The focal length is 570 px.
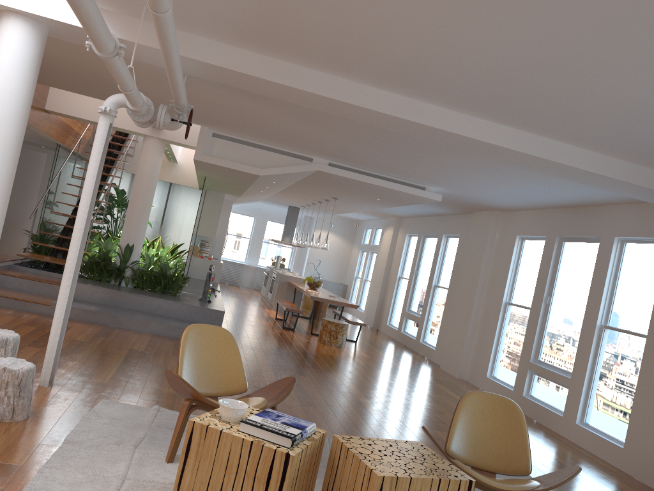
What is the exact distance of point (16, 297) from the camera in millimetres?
6803

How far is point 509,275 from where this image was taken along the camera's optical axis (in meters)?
8.36

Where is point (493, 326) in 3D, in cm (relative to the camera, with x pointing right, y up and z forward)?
(248, -120, 844)

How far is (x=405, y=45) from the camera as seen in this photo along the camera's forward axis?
352 cm

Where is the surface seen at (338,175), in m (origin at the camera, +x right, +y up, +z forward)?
(0.15, 0.95, 7.67)

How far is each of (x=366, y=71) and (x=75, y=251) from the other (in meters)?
2.56

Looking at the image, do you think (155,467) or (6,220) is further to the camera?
(6,220)

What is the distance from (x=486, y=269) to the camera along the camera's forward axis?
895cm

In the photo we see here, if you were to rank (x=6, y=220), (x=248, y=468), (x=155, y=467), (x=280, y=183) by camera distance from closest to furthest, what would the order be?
(x=248, y=468)
(x=155, y=467)
(x=280, y=183)
(x=6, y=220)

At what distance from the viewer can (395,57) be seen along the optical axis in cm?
375

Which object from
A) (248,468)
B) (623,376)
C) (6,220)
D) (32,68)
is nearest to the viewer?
(248,468)

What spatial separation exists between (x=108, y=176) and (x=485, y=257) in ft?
22.0

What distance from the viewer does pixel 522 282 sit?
8.17 metres

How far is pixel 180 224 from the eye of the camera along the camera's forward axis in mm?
12561

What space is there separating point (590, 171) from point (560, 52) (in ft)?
6.74

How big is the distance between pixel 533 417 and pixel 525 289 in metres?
1.84

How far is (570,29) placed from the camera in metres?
2.85

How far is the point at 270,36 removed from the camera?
3.86m

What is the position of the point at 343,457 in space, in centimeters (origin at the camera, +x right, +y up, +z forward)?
(8, -105, 281)

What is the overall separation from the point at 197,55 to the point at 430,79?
172 cm

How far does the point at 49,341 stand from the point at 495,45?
147 inches

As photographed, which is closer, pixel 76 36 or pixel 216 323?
pixel 76 36

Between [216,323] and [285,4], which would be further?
[216,323]
